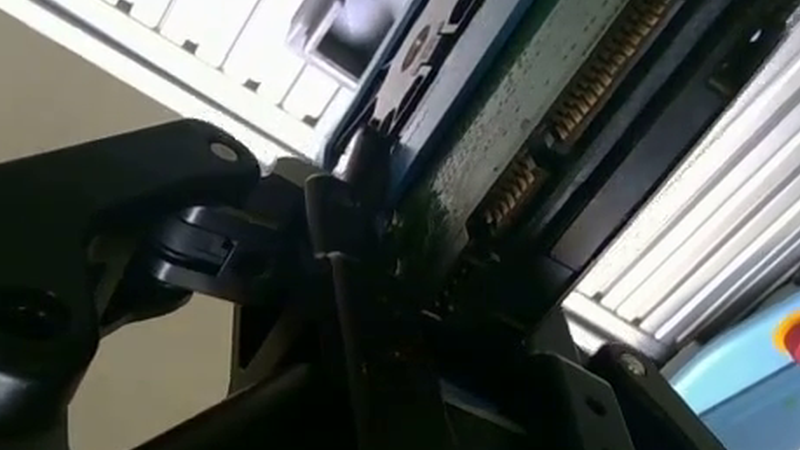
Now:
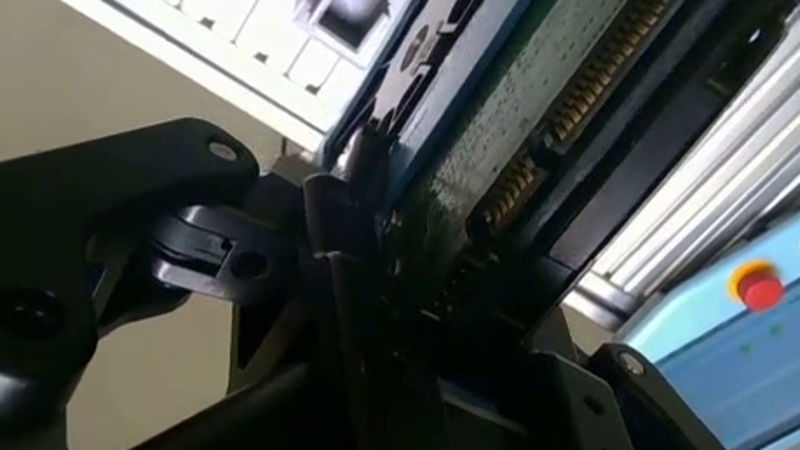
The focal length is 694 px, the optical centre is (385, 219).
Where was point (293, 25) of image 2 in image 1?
[288, 50]
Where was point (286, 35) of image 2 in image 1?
[280, 61]
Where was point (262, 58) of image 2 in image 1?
[252, 86]
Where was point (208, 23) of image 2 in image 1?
[191, 47]
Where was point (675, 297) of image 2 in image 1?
[714, 348]
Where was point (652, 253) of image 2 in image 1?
[687, 298]
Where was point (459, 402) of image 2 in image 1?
on the gripper
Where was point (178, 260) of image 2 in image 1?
on the gripper
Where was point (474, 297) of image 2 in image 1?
moved
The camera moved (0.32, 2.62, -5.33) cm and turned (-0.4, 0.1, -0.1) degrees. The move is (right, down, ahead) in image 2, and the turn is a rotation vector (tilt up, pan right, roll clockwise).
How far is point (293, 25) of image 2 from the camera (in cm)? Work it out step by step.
Same point in image 1: (288, 50)
Lens distortion: small
Corrected for the turn = (288, 50) rotated by (0.4, -0.1, 0.1) degrees = (287, 45)
Disparity in y = 45 - 25 = 20 px
Pixels from centre = 45 - 219 = -174 px
Depth = (focal length × move down - pixels from centre × move ahead) / disparity = (694 × 2.62 - (-174) × (-5.33)) / 20 = (1818.28 - 927.42) / 20 = 890.86 / 20 = 44.5 cm
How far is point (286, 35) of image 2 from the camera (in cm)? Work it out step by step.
Same point in image 1: (280, 61)
Lens distortion: small
Corrected for the turn = (280, 61) rotated by (0.4, -0.1, 0.1) degrees = (279, 56)
Disparity in y = 56 - 35 = 21 px
Pixels from centre = 56 - 219 = -163 px
Depth = (focal length × move down - pixels from centre × move ahead) / disparity = (694 × 2.62 - (-163) × (-5.33)) / 21 = (1818.28 - 868.79) / 21 = 949.49 / 21 = 45.2 cm
